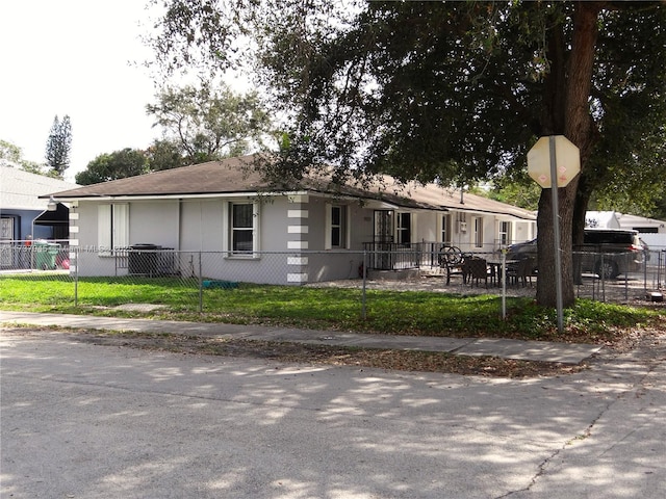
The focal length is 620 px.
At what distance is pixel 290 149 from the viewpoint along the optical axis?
12.3 metres

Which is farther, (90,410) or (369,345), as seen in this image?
(369,345)

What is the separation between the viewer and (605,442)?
5.07 metres

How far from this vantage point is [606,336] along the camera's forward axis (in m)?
10.1

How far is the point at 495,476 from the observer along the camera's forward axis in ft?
14.2

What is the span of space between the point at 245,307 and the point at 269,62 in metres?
5.34

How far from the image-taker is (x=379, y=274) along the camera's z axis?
69.5 feet

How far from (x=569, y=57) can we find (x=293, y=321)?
6.93 m

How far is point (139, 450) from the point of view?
480cm

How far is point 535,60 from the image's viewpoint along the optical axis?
28.4 ft

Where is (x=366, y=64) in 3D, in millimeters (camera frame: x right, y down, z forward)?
(646, -3527, 11812)

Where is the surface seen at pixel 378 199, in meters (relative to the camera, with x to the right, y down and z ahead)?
(1.44, -1.61, 19.69)

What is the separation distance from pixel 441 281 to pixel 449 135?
373 inches

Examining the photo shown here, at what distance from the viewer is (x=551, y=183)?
388 inches

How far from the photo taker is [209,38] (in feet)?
37.0

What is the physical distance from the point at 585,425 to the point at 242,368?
14.1 ft

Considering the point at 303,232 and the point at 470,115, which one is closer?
the point at 470,115

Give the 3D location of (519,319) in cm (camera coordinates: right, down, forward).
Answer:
(320, 120, 1061)

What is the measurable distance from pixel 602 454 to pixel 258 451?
8.71 ft

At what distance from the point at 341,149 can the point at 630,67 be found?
20.6 ft

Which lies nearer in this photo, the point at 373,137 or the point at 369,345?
the point at 369,345

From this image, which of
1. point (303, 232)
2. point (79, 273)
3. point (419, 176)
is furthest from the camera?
point (79, 273)

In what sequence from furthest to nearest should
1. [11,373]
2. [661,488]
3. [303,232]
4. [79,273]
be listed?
[79,273] → [303,232] → [11,373] → [661,488]
